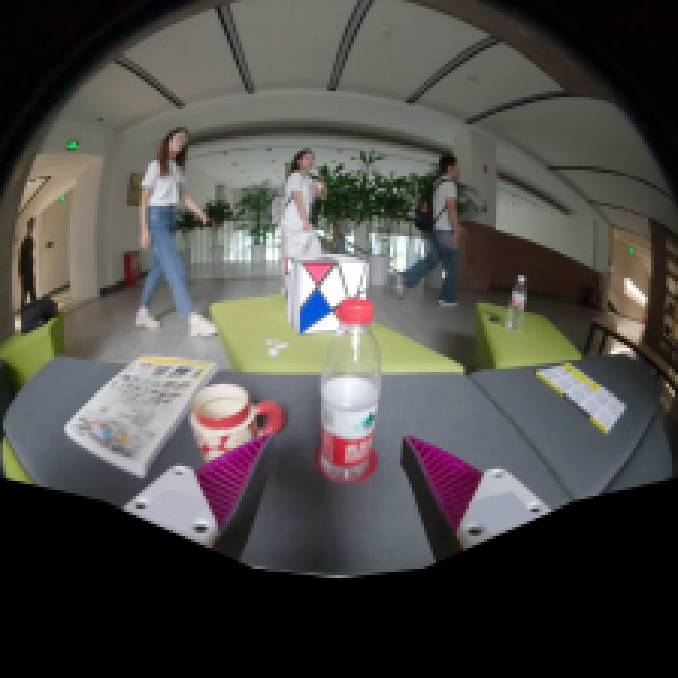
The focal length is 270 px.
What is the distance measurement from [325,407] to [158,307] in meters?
2.949

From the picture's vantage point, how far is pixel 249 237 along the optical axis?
18.169 feet

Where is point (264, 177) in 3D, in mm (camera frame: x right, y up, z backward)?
(-2107, 4539, -6252)

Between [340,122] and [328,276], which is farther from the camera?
[340,122]

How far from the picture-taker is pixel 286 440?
1.234 ft

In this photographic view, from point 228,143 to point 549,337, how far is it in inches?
244.89

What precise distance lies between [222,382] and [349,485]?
0.339 meters

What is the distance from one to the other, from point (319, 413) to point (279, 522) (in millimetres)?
223

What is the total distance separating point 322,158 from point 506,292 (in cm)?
538.2

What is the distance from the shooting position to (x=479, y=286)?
4116mm

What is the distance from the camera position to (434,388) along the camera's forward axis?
0.537 metres

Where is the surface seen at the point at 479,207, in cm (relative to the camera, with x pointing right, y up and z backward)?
(232.2, 216.6, -354.0)

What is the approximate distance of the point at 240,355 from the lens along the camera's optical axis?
0.629 m

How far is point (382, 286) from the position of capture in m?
3.772

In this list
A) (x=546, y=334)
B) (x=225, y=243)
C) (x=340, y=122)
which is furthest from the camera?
(x=225, y=243)

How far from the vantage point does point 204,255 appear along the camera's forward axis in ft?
18.552

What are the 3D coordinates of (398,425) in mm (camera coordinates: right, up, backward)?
(99, -148, -425)

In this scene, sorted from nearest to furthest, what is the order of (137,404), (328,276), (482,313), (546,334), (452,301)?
(137,404), (328,276), (546,334), (482,313), (452,301)

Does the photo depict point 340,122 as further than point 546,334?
Yes

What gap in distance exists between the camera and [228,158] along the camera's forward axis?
5.342 m

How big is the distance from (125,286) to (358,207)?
4.341m

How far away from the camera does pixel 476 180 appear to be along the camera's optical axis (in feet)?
10.935

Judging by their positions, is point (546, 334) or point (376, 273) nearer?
point (546, 334)
